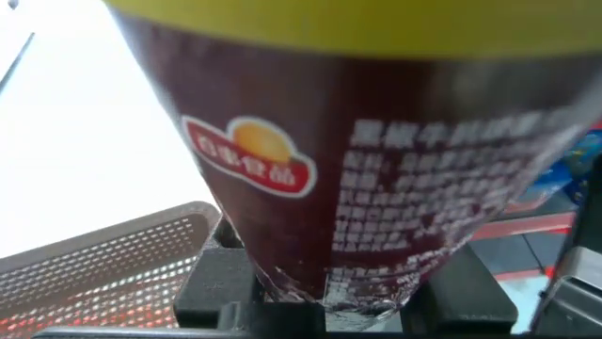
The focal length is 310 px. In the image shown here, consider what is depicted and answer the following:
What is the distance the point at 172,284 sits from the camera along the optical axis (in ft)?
1.283
